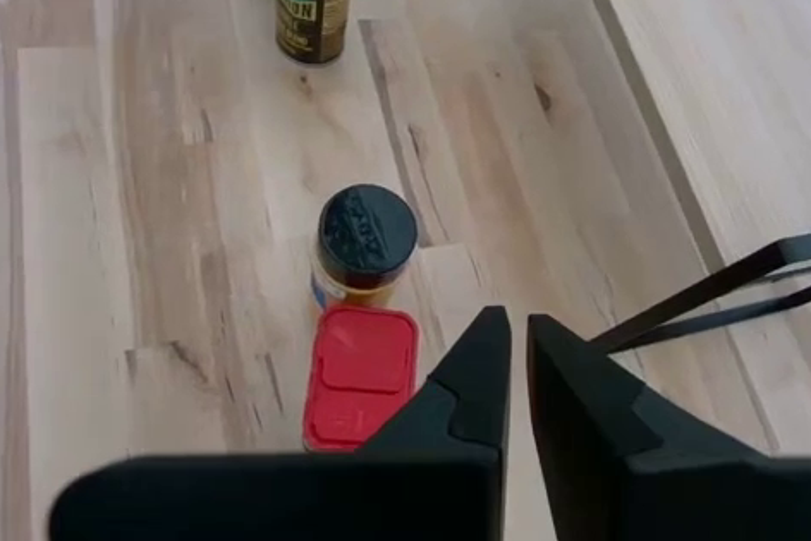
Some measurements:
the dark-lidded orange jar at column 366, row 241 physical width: 0.041 m
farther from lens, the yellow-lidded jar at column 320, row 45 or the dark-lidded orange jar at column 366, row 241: The yellow-lidded jar
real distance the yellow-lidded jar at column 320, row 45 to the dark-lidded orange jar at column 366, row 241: 0.207 m
